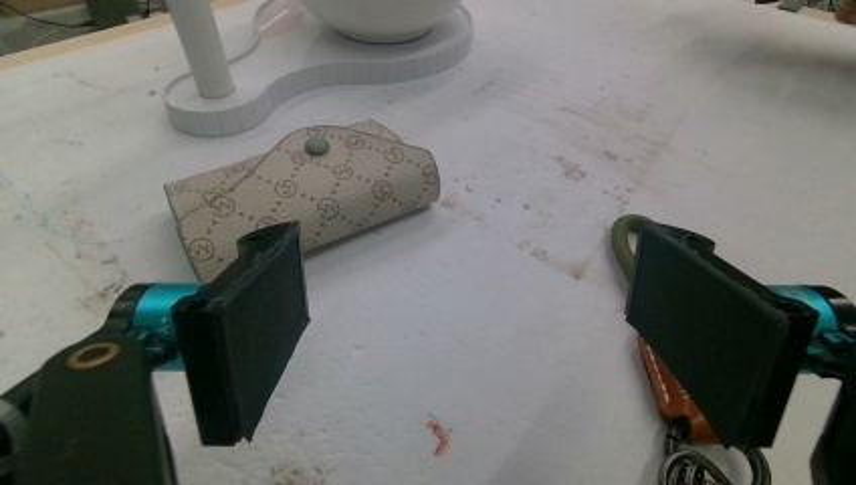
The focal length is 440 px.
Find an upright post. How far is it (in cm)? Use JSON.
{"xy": [200, 47], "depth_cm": 23.0}
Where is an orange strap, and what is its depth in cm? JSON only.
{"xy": [669, 397], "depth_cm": 14.3}
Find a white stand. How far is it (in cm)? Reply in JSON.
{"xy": [303, 71], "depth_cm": 27.7}
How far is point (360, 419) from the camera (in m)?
0.141
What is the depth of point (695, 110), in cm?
29.6
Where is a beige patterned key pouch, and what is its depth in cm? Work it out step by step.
Pixel: (303, 190)
Opposite edges: (181, 237), (419, 147)
Size in the image = sqrt((419 - 181)**2 + (237 - 147)**2) = 254 px
Actual size ~ 10.2 cm
Distance = focal length * actual size / size in the image = 440 * 10.2 / 254 = 17.7 cm
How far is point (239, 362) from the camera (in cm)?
7.4
